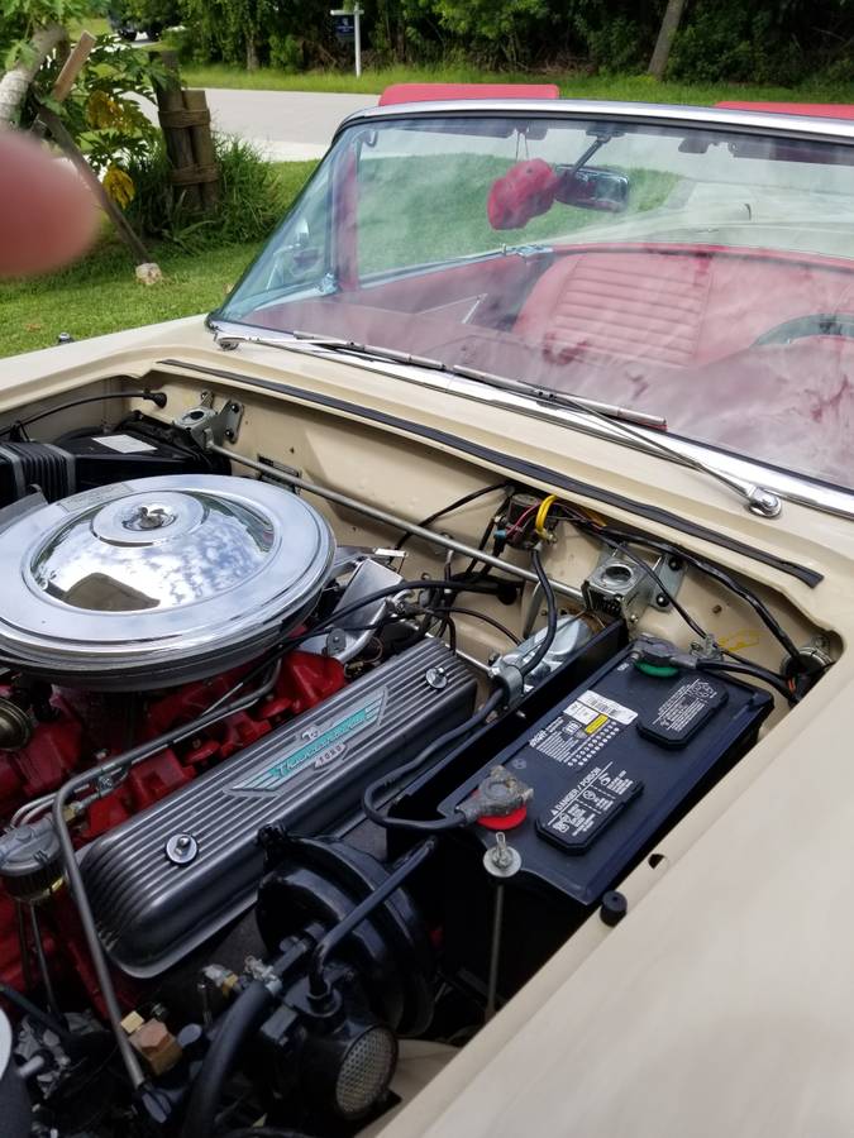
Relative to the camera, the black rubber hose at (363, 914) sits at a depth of 114 cm.
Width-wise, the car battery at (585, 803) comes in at 16 cm.
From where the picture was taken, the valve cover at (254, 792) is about 135 cm away.
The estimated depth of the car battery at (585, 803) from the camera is 121 cm.
